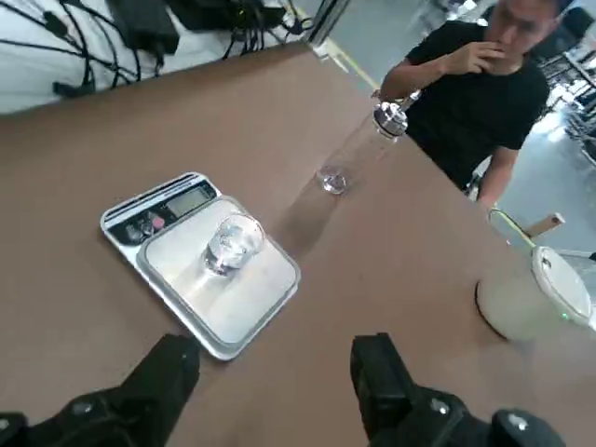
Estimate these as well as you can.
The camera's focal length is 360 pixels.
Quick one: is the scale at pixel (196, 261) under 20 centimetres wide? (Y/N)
Y.
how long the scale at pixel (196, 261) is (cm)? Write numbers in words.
Twenty centimetres.
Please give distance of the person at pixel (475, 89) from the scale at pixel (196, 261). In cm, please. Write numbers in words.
One hundred eighteen centimetres.
